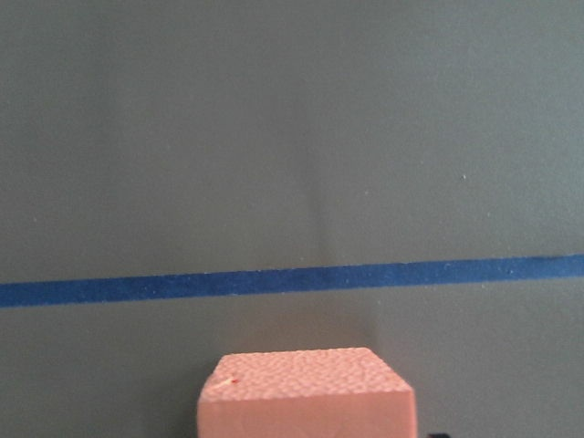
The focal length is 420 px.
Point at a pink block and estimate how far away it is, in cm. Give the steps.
Position in the image: (339, 392)
Opposite edges: (202, 392), (413, 392)
Size in pixels = 413 − 202 = 211 px
Actual size ≈ 6.7 cm
Distance from the camera = focal length × actual size / size in pixels = 420 × 6.7 / 211 = 13.3 cm
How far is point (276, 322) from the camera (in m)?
0.183
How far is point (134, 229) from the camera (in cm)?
18.3
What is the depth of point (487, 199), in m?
0.190
